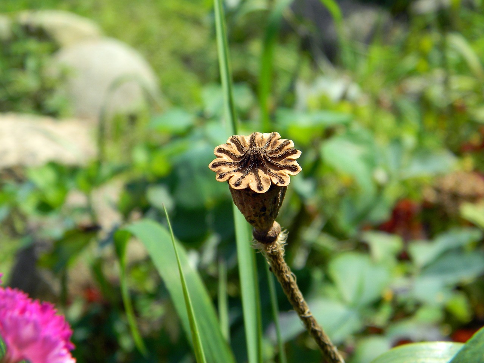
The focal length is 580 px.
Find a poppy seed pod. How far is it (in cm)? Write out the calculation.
Pixel: (258, 176)
Opposite edges: (251, 134), (267, 242)
Size in the image = √((267 − 251)² + (242 − 134)²) = 109 px
Physical size ≈ 2.5 cm
Depth = focal length × physical size ÷ size in the image = 580 × 2.5 ÷ 109 = 13.3 cm
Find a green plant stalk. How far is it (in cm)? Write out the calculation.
Pixel: (223, 300)
Opposite edges: (221, 260), (227, 340)
Size in the image = √((227 − 221)² + (340 − 260)²) = 80 px
Physical size ≈ 2.9 cm
Depth = focal length × physical size ÷ size in the image = 580 × 2.9 ÷ 80 = 21.0 cm
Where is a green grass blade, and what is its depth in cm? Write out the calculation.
Pixel: (124, 290)
Opposite edges: (118, 231), (143, 354)
Size in the image = √((143 − 118)² + (354 − 231)²) = 126 px
Physical size ≈ 4.4 cm
Depth = focal length × physical size ÷ size in the image = 580 × 4.4 ÷ 126 = 20.3 cm
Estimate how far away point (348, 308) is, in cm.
24.2
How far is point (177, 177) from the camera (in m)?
0.257
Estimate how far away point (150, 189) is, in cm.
27.3
